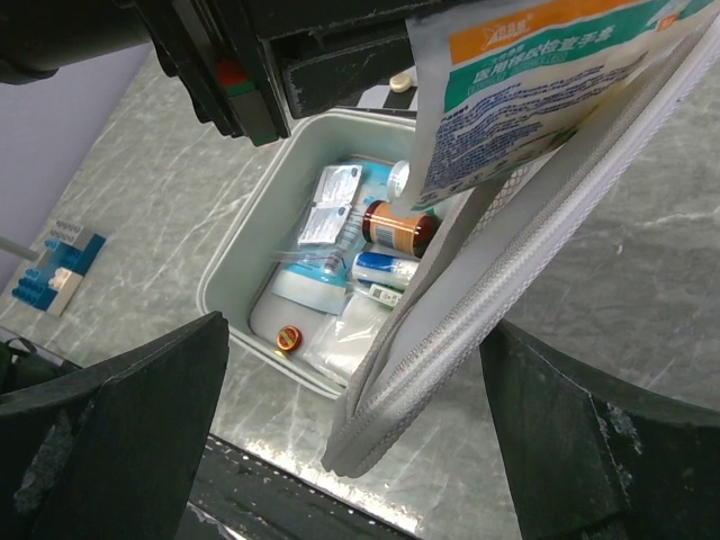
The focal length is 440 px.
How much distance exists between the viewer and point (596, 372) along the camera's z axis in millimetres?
90

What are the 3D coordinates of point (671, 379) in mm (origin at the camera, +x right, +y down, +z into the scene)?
(230, 85, 331)

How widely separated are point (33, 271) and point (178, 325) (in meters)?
0.272

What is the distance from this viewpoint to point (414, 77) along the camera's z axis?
0.520 metres

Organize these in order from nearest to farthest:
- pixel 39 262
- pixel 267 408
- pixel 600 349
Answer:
pixel 600 349, pixel 267 408, pixel 39 262

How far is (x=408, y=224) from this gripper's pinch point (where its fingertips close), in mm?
273

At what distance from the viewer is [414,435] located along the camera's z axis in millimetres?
384

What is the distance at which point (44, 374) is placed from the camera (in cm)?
53.3

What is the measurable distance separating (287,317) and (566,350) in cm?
27.1

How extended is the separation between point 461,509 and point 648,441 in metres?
0.339

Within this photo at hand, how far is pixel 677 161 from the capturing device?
0.394 meters

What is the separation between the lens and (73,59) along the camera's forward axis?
0.096m

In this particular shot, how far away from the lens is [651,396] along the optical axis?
80 millimetres

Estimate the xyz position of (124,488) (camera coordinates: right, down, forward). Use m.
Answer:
(-0.048, 0.044, 0.087)

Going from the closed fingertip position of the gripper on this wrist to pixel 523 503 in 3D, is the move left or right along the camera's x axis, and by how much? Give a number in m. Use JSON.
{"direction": "right", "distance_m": 0.043}

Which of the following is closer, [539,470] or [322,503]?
[539,470]

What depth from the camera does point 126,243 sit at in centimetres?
63.6

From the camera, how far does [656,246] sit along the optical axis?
37.2 centimetres

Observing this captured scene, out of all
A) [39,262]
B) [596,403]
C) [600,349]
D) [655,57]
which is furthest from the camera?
[39,262]

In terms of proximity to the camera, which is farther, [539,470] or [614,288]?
[614,288]

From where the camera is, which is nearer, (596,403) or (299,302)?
(596,403)

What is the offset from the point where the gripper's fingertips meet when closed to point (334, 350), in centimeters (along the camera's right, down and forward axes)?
(-2.6, 5.9, 26.4)

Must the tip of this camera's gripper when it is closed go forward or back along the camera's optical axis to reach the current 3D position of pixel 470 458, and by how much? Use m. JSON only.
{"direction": "forward", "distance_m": 0.211}

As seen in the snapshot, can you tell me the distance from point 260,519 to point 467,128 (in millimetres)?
411

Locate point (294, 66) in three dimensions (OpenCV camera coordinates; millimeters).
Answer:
(-16, -42, 92)

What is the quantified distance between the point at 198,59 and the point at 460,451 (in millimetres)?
358

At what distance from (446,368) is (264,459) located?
37.4cm
